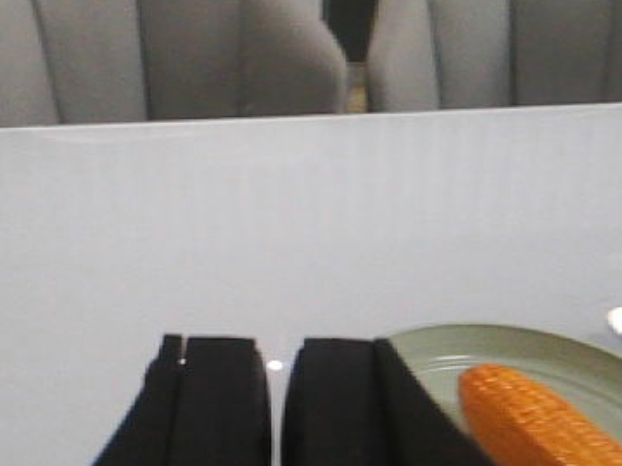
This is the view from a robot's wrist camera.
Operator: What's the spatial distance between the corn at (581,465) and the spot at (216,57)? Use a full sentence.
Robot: The real-world distance between the corn at (581,465) and the spot at (216,57) is approximately 86.9cm.
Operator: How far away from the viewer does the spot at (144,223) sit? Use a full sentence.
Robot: The z-distance from the camera to the spot at (144,223) is 67.1cm.
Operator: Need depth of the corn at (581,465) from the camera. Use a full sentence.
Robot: The camera sees the corn at (581,465) at a depth of 36.6cm.
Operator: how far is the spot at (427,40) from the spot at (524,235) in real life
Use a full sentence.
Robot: The estimated distance from the spot at (427,40) to the spot at (524,235) is 58.2cm.
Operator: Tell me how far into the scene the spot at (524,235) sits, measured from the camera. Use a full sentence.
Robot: Measured from the camera, the spot at (524,235) is 66.4cm away.
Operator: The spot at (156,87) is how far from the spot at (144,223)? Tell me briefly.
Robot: Straight-line distance, the spot at (144,223) to the spot at (156,87): 52.4cm.
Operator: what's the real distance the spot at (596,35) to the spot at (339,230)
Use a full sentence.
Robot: The segment joining the spot at (596,35) and the spot at (339,230) has a length of 72.5cm.
